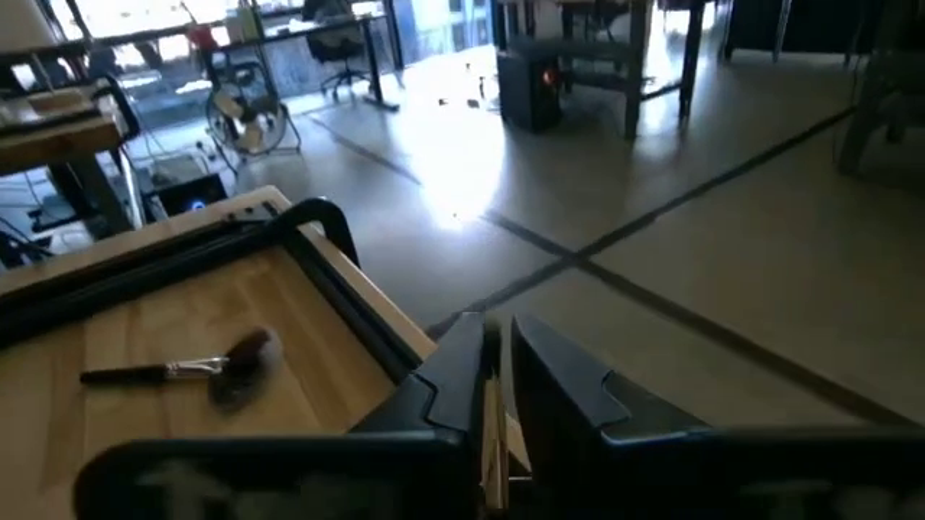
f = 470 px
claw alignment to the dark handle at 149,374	9.6 inches to the left, 5.9 inches down
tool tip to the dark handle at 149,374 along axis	7.8 inches
